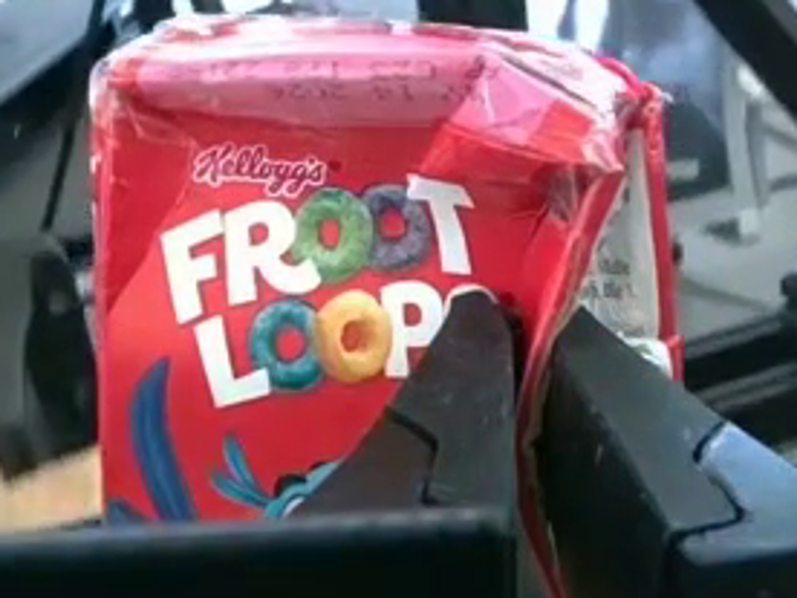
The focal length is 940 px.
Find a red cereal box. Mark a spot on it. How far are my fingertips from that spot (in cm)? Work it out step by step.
Where the fingertips would meet: pixel (524, 335), depth ≈ 11.0 cm
Red cereal box: pixel (356, 166), depth ≈ 11.1 cm
Ahead = object depth - fingertip depth = 11.1 - 11.0 = 0.1 cm
Right of the fingertips ≈ -2.0 cm
Down from the fingertips ≈ -2.0 cm
Total distance = √(ahead² + right² + down²) = √(0.1² + (-2.0)² + (-2.0)²) = 2.8 cm
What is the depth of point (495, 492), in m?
0.06
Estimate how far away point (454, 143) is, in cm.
10.8
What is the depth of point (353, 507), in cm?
6.2
